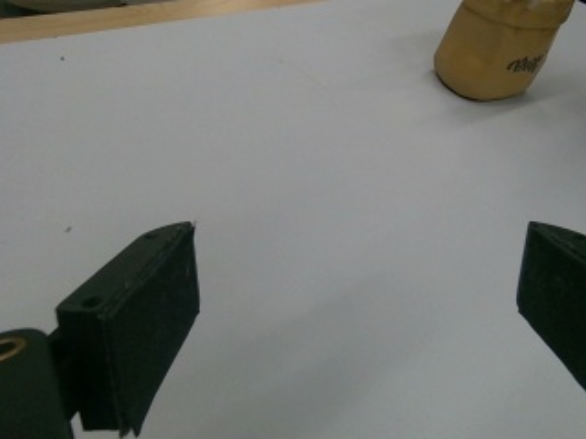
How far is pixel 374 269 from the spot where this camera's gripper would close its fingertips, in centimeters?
9.0

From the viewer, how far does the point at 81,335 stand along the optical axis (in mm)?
64

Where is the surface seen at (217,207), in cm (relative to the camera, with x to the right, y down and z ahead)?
(-4.1, -0.6, 21.9)

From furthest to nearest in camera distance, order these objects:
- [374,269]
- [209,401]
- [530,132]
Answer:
[530,132] > [374,269] > [209,401]

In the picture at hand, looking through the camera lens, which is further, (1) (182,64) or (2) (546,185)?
(1) (182,64)

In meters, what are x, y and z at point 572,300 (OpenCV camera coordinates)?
(0.055, 0.016, 0.075)

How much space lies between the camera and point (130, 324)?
0.069 meters

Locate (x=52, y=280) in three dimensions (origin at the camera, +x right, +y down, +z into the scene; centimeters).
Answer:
(-10.8, 2.8, 18.4)

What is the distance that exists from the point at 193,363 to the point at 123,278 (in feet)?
0.338

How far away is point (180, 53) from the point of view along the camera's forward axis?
325 millimetres

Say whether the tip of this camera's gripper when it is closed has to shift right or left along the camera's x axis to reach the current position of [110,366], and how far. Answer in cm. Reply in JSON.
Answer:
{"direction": "left", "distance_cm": 4.5}

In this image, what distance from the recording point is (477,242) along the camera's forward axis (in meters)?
0.213

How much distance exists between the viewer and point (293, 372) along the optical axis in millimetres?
162

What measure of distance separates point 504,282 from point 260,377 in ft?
0.426

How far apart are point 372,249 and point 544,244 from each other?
0.124 meters

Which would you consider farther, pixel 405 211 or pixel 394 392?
pixel 405 211

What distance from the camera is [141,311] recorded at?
0.237 feet

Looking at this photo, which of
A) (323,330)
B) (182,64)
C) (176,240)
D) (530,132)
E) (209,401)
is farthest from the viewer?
(182,64)

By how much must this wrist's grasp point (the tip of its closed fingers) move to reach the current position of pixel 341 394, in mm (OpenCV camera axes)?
(3, 62, 44)

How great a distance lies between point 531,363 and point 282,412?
4.38 inches

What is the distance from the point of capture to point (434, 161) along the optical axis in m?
0.256

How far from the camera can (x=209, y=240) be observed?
20.4cm

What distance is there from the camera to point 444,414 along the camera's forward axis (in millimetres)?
153

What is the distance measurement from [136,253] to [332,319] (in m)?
0.116

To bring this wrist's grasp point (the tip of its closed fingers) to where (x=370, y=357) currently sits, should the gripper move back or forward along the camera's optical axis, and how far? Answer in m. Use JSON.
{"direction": "forward", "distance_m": 0.055}

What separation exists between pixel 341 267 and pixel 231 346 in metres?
0.065

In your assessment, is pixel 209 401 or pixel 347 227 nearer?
pixel 209 401
